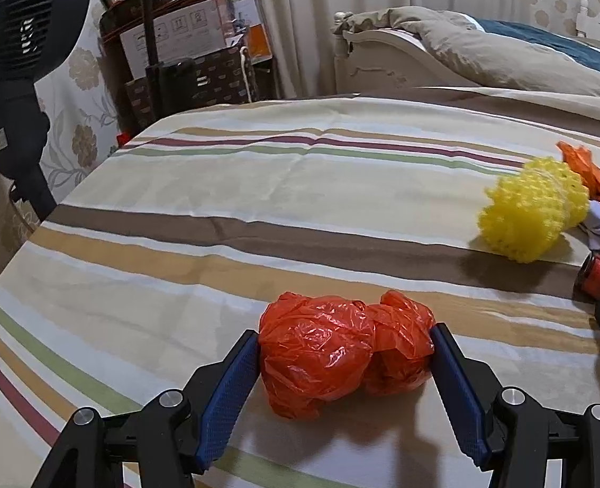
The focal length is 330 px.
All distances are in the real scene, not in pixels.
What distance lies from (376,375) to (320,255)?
0.10m

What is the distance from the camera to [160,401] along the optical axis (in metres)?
0.07

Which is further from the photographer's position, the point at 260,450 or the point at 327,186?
the point at 327,186

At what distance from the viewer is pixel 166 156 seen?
330 mm

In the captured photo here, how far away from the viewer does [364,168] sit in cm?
25.3

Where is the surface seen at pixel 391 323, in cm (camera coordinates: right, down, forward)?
(3.1, 2.7, 10.4)

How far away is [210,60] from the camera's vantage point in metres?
0.88

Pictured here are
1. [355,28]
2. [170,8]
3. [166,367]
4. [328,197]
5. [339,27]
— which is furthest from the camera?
[339,27]

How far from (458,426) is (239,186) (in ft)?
0.76

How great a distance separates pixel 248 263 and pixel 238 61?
0.94 m

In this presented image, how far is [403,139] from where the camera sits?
0.931 feet

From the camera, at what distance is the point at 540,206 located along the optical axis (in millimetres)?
131

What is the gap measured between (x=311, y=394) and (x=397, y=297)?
0.05 m

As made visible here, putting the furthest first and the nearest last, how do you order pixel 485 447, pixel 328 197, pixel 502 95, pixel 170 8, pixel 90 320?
pixel 170 8 → pixel 502 95 → pixel 328 197 → pixel 90 320 → pixel 485 447

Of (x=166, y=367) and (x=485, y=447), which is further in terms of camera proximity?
(x=166, y=367)

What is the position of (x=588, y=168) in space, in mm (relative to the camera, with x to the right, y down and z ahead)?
(210, -60, 165)

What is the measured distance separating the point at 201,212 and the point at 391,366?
0.617 ft

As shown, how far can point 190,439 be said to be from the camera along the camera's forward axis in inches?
2.55

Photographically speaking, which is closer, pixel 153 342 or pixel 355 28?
pixel 153 342

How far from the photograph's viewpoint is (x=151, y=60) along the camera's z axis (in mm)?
638

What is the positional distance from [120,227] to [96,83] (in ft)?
2.94

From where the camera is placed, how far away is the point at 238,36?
1189 millimetres

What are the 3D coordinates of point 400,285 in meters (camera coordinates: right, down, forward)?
(0.053, 0.022, 0.166)
